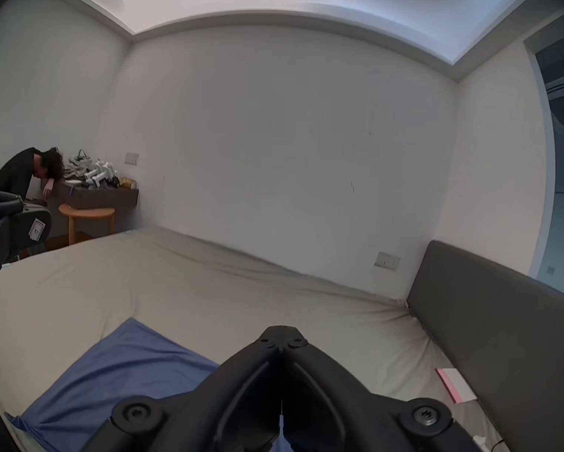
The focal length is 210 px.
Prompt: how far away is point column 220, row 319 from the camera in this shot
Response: Point column 220, row 319 sits about 68 cm away.

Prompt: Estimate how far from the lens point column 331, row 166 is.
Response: It's 129 cm away.

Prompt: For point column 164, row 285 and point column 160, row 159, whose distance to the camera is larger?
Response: Point column 160, row 159, it's more distant.

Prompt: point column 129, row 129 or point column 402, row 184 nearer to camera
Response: Point column 402, row 184.

